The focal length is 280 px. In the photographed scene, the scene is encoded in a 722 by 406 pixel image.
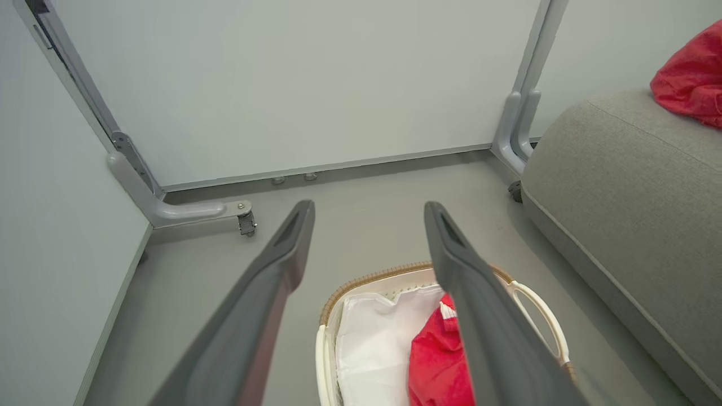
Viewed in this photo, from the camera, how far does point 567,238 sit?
538 mm

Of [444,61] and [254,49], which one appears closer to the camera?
[254,49]

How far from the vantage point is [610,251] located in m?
0.458

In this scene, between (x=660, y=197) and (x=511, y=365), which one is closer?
(x=511, y=365)

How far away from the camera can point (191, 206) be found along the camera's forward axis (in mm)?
638

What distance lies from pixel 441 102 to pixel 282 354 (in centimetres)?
70.4

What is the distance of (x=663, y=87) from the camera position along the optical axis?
422 millimetres

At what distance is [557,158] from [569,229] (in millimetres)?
144

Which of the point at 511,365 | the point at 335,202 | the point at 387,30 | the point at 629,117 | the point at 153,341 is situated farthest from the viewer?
the point at 335,202

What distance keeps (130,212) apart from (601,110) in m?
0.926

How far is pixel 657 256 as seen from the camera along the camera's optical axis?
1.268 feet

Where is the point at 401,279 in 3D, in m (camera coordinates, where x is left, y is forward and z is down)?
(-0.064, 0.454, 0.110)

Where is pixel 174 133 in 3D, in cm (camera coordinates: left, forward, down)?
(44.2, 62.9, -18.7)

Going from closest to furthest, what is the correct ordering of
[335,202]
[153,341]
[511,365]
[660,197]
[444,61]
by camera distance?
[511,365], [660,197], [153,341], [444,61], [335,202]

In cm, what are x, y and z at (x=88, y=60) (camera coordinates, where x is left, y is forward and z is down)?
(53.6, 49.6, -29.9)

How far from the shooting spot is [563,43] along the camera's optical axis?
69.5 cm

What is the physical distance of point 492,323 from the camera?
0.073 metres

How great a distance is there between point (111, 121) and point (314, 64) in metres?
0.466

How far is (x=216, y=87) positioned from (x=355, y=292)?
1.728ft

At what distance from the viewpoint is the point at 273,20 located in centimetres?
52.9

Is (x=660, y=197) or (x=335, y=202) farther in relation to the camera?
(x=335, y=202)

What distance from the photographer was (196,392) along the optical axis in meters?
0.053

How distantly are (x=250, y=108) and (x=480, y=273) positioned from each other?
676 millimetres
